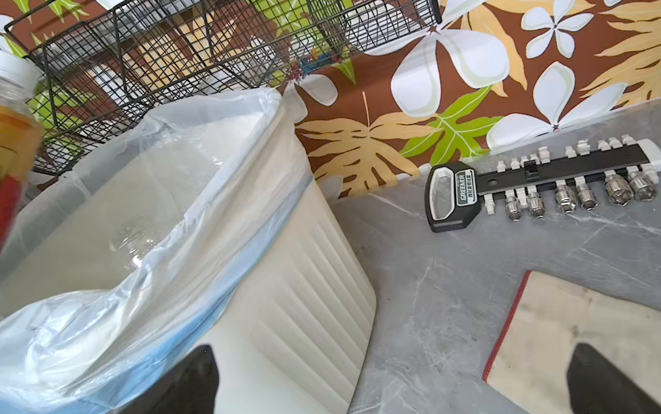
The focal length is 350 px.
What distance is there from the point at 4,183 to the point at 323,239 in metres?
0.227

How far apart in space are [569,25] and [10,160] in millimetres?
607

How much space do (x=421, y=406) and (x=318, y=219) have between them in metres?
0.214

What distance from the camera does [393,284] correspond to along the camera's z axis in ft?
1.607

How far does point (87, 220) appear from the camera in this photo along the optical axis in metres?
0.402

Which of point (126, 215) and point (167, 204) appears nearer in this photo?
point (126, 215)

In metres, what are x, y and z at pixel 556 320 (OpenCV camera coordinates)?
(0.235, 0.111, 0.342)

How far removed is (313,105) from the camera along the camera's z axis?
1.902ft

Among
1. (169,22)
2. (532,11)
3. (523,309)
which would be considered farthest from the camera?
(169,22)

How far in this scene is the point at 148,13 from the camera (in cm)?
48.0

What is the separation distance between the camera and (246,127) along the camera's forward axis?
1.248ft

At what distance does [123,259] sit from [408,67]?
1.402ft

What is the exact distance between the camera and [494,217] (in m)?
0.472

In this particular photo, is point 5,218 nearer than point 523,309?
Yes

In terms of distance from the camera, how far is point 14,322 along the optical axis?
0.736 feet

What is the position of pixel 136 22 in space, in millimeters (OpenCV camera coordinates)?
(-254, -232, 491)

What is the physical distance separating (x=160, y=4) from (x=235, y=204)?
35.6cm

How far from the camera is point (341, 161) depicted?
0.648 meters

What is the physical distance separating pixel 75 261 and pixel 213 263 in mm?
223

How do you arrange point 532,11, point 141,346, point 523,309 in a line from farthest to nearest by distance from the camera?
point 532,11 → point 523,309 → point 141,346

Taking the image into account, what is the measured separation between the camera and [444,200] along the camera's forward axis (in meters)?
0.518

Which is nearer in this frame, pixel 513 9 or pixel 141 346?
pixel 141 346

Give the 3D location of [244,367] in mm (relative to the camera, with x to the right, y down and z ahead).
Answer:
(-61, 110, 290)
